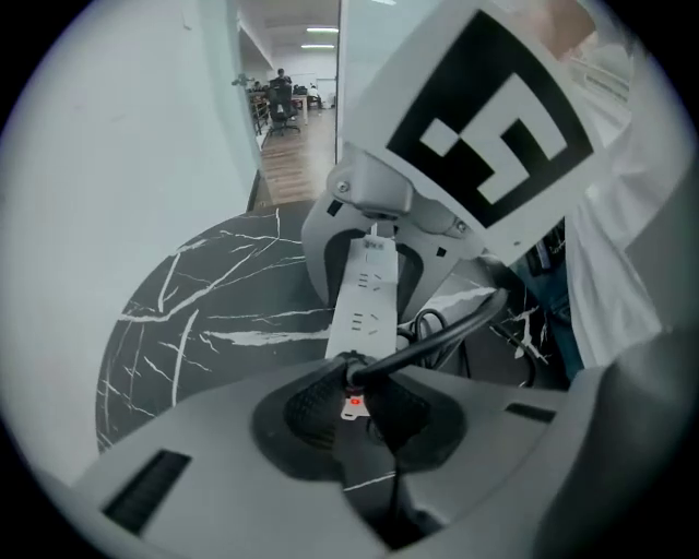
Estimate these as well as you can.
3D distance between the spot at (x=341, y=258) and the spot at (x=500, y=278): 11 inches.
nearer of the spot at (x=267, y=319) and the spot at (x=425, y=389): The spot at (x=425, y=389).
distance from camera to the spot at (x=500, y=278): 8 inches.
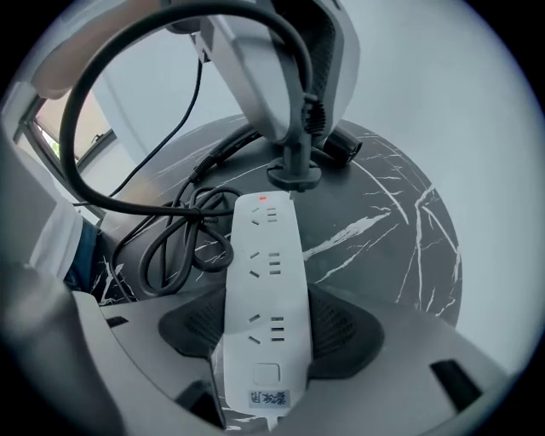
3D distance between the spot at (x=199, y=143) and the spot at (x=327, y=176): 12 inches.
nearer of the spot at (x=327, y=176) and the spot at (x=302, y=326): The spot at (x=302, y=326).
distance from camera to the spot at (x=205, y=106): 15 inches.
